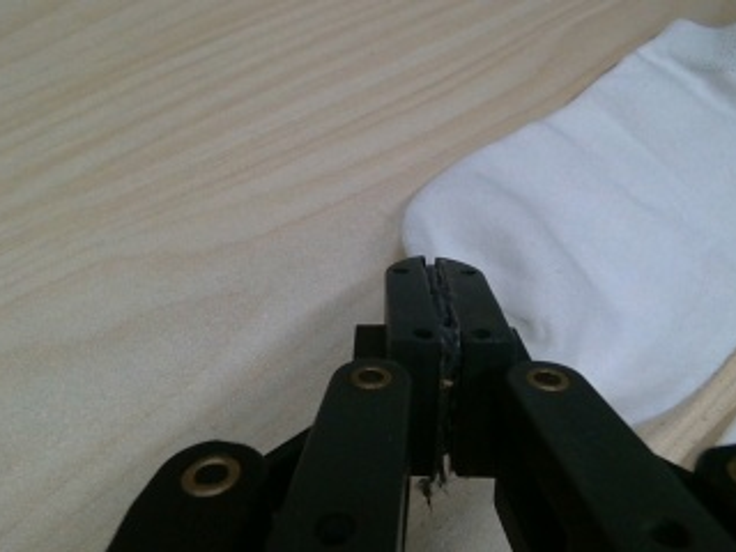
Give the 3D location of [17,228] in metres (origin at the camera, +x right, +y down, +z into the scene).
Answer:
(-0.084, -0.011, 0.123)

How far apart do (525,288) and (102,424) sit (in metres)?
0.092

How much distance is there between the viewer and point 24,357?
0.110m

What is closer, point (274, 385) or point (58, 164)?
point (274, 385)

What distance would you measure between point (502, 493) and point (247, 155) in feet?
0.350

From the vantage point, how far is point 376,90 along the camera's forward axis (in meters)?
0.154

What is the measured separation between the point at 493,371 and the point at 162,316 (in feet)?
0.257

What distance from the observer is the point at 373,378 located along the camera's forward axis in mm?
70

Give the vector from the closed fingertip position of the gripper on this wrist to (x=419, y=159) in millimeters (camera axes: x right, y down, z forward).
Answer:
(1, -41, 30)

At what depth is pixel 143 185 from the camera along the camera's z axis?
131 millimetres

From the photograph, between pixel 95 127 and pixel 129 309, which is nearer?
pixel 129 309

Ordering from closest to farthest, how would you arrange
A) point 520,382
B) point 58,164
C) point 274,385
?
point 520,382, point 274,385, point 58,164

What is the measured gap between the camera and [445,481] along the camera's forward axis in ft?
0.316

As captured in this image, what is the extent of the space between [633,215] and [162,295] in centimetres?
12.8

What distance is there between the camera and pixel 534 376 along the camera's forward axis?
0.227 feet

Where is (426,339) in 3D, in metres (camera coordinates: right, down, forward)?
(0.009, 0.010, 0.077)

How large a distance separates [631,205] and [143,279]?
0.436 feet

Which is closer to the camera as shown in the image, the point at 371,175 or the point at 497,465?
the point at 497,465

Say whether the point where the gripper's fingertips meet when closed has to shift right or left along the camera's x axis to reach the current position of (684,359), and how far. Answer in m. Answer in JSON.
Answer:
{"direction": "right", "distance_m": 0.065}

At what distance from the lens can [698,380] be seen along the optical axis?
120mm

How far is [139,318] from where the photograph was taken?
0.379ft

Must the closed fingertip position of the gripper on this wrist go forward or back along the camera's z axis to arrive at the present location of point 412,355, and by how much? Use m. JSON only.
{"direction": "back", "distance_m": 0.038}

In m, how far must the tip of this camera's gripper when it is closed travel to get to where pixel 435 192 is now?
0.035

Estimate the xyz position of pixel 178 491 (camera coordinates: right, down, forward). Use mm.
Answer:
(-21, 24, 56)

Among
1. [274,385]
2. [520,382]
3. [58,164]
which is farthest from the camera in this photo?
[58,164]

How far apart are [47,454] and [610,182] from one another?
6.15 inches

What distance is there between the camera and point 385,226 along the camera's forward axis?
0.132 metres
